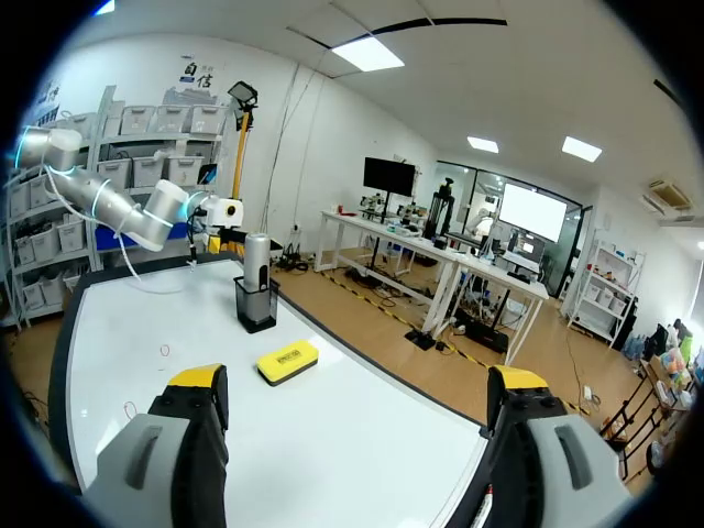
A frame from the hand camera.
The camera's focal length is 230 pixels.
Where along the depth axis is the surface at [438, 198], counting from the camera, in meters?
3.95m
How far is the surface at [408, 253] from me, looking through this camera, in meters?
4.09m
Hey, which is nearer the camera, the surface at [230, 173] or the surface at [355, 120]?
the surface at [230, 173]
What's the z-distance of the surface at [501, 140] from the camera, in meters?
3.15m
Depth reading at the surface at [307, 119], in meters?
2.49m
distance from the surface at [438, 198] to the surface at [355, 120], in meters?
2.02m
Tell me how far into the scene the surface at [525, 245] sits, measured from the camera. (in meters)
1.68m
